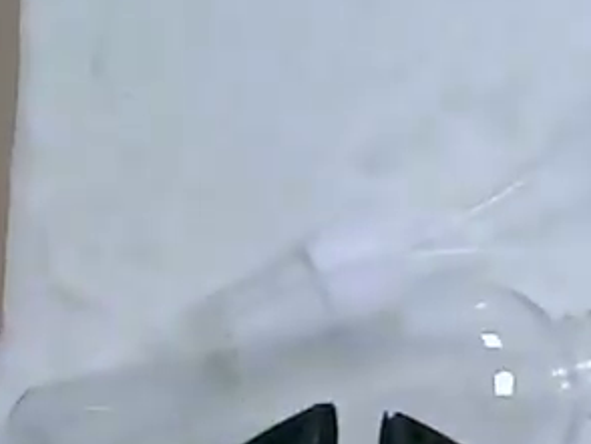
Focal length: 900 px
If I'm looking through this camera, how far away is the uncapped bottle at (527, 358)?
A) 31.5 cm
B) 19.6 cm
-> B
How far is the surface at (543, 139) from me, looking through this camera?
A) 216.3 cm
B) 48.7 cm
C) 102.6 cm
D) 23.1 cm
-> D
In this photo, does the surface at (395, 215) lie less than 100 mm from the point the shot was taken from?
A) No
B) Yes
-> A
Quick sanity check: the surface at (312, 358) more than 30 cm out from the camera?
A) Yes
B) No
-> B
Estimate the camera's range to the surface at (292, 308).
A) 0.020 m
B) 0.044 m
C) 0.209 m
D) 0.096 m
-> C
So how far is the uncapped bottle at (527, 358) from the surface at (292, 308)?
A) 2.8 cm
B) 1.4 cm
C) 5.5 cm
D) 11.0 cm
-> C
